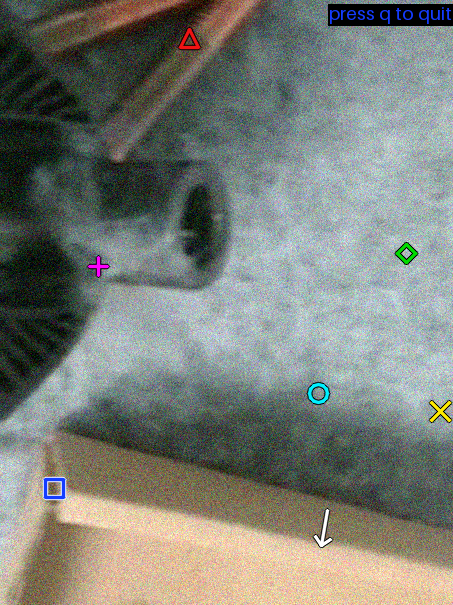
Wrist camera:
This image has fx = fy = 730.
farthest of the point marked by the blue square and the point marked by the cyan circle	The point marked by the cyan circle
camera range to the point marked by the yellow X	196 mm
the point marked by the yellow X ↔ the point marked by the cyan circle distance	35 mm
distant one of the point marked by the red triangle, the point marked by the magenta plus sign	The point marked by the red triangle
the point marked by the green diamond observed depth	188 mm
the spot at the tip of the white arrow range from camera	144 mm
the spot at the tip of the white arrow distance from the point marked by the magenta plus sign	72 mm
